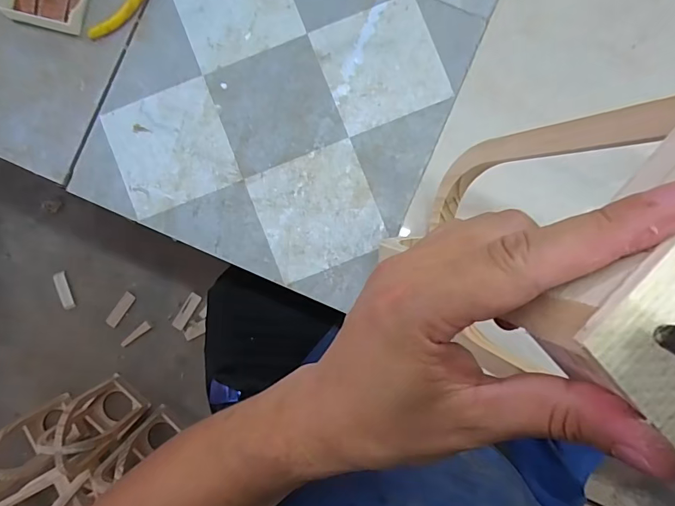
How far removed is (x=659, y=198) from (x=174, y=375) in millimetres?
1113

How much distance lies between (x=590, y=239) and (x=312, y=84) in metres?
0.318

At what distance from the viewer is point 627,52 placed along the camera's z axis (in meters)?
0.410

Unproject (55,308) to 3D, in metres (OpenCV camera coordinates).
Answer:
(-0.720, 0.140, 1.024)

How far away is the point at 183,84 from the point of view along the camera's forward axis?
0.388 metres

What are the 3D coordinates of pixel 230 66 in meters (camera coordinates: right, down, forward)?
(-0.102, -0.175, 0.393)

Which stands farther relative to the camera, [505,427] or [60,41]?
[60,41]

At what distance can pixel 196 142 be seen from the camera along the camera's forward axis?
1.268ft

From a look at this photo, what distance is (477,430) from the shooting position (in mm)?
162

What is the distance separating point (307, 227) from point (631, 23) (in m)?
0.352

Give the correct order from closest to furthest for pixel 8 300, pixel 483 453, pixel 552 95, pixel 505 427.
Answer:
pixel 505 427 < pixel 483 453 < pixel 552 95 < pixel 8 300

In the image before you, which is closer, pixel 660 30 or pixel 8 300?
pixel 660 30

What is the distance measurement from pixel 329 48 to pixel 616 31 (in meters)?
0.263

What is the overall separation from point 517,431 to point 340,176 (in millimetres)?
280

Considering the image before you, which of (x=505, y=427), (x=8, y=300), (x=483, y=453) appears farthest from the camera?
(x=8, y=300)

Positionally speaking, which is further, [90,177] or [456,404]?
[90,177]

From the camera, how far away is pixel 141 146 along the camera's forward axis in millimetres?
382

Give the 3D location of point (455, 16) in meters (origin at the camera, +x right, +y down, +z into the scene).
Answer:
(0.107, -0.221, 0.408)

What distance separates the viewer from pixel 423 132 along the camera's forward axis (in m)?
0.401

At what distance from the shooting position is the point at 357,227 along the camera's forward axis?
39.5cm

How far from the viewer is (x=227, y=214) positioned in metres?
0.384

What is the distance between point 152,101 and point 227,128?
75 mm

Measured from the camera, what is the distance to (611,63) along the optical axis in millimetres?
409
